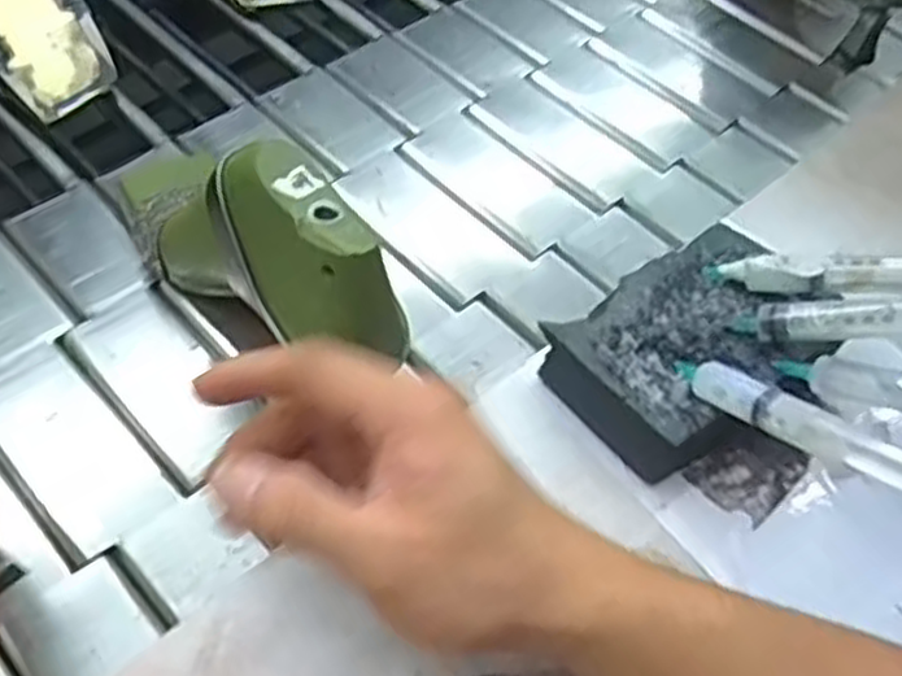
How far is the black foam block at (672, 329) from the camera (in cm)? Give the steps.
Opposite edges: (542, 382), (762, 250)
True size ≈ 12.0 cm
Size in the image = √((762 - 542)² + (382 - 250)²) = 257 px
Focal length ≈ 920 px
Depth = focal length × true size / size in the image = 920 × 12.0 / 257 = 43.0 cm
